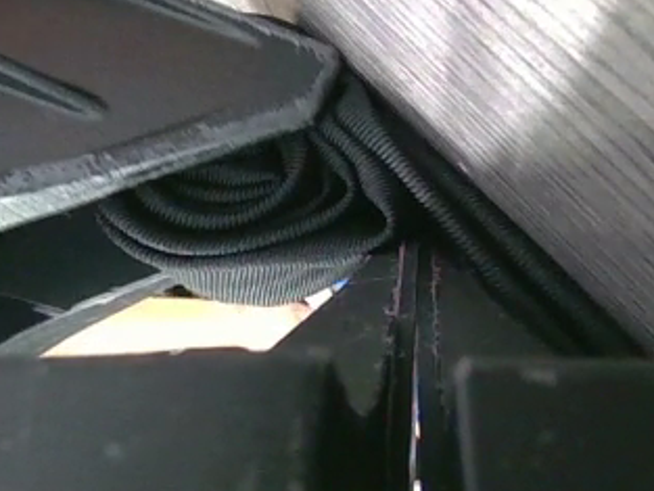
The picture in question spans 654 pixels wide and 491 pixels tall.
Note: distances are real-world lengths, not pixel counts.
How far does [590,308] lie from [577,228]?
0.062 ft

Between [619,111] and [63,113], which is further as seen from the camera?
[63,113]

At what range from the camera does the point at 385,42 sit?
4.34 inches

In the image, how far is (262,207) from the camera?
139 mm

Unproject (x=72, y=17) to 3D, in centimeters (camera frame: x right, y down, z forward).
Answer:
(-4.1, -3.7, 13.5)

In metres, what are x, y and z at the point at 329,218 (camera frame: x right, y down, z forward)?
(0.001, -0.005, 0.137)

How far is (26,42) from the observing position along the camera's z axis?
134 millimetres

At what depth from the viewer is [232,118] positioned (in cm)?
12.4

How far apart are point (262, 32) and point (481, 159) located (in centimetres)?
4.4

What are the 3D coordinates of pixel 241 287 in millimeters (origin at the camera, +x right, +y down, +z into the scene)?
(-14, 7, 147)

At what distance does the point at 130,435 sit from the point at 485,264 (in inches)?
3.58

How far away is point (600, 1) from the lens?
60 mm

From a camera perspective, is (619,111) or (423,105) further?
(423,105)

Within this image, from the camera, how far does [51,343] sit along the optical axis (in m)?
0.187

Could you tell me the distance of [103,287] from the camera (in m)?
0.173

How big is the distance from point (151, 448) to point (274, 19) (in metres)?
0.112

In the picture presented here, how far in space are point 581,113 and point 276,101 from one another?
0.059 meters

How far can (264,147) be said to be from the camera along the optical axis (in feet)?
0.463

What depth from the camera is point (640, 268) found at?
0.091 metres

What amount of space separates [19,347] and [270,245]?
7.0 cm

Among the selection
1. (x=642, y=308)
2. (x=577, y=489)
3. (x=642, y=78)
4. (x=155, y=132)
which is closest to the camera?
(x=577, y=489)

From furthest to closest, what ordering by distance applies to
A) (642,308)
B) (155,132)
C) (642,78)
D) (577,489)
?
(155,132), (642,308), (642,78), (577,489)
